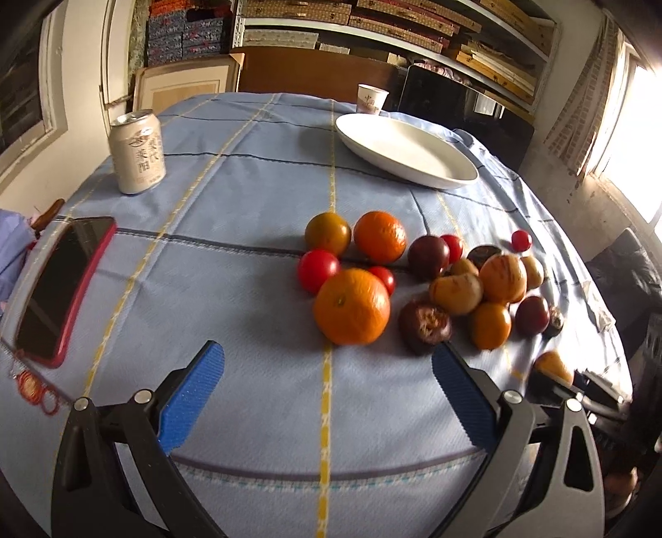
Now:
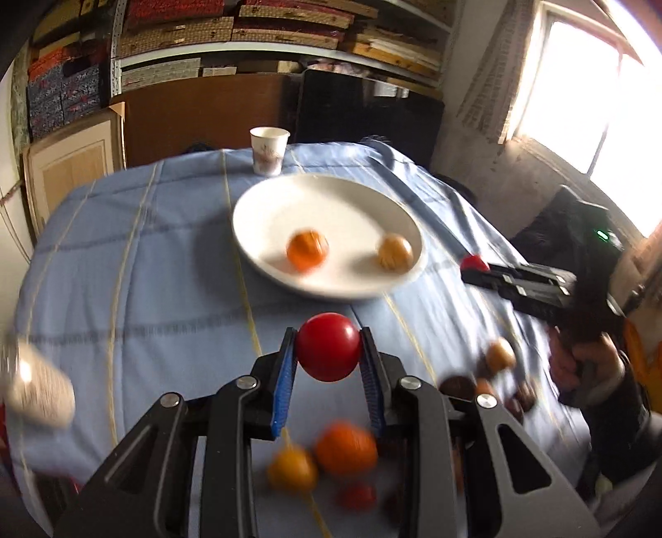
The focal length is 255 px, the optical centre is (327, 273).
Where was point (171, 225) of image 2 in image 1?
[284, 121]
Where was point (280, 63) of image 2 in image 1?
[390, 55]
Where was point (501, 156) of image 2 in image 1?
[578, 189]
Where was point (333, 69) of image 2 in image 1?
[437, 71]
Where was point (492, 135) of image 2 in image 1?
[572, 166]
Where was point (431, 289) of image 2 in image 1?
[479, 211]
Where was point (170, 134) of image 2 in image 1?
[282, 92]
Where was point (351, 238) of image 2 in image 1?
[422, 163]
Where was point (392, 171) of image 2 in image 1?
[469, 148]
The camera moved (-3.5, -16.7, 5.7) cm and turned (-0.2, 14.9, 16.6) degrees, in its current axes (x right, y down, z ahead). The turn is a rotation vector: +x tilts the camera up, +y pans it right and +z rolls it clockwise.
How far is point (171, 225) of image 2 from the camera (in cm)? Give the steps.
Match in image 1: (284, 121)
Lens distortion: too large to triangulate
Depth by eye ≈ 31.5 cm
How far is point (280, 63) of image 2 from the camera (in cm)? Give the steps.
Match in image 1: (390, 55)
Lens distortion: too large to triangulate
Depth by eye ≈ 94.1 cm
